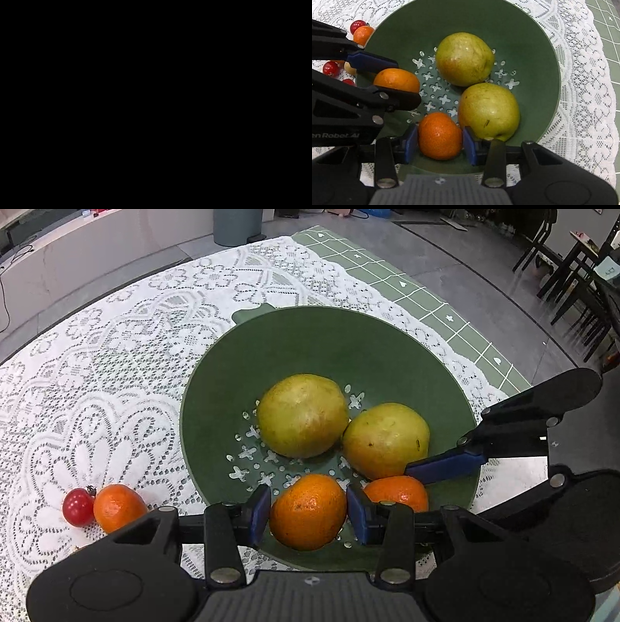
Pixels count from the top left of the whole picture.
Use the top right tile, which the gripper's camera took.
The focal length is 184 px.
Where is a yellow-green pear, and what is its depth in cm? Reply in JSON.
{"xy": [489, 111], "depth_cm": 15.7}
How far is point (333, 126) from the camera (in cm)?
7.5
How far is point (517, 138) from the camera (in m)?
0.153
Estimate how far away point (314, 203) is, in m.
0.037
